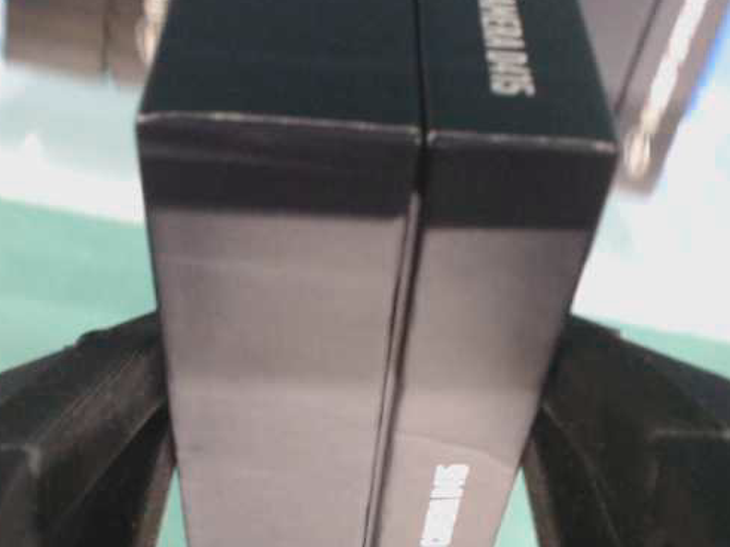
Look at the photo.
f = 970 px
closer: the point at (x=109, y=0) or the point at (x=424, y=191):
the point at (x=424, y=191)
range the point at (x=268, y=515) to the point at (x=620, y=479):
2.3 inches
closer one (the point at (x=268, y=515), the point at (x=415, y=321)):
the point at (x=415, y=321)
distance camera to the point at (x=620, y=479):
4.1 inches
